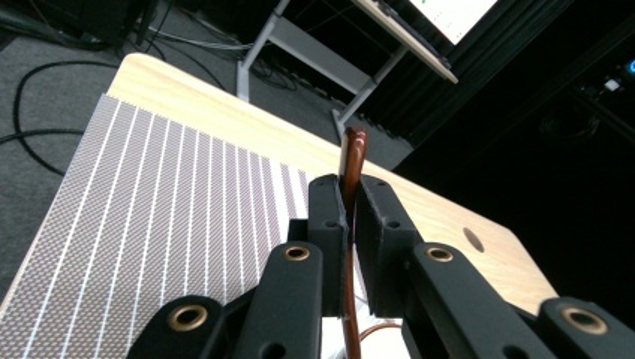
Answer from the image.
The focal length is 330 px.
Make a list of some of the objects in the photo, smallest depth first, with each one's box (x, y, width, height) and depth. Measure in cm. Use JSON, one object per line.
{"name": "gray striped placemat", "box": [0, 96, 310, 262], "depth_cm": 21.6}
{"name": "black cable", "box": [12, 61, 106, 114], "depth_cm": 93.8}
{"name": "white metal desk", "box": [237, 0, 221, 139], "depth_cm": 181.0}
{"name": "black cable", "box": [252, 60, 46, 31], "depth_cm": 209.6}

